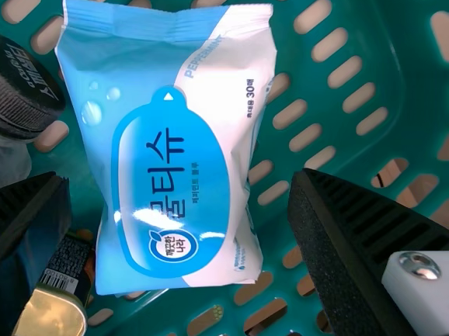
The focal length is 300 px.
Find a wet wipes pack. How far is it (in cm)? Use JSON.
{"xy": [168, 88], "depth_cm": 10.8}
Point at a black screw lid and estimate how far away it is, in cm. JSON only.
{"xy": [6, 89], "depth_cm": 10.3}
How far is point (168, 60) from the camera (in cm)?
11.2
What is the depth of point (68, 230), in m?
0.180
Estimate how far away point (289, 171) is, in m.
0.185
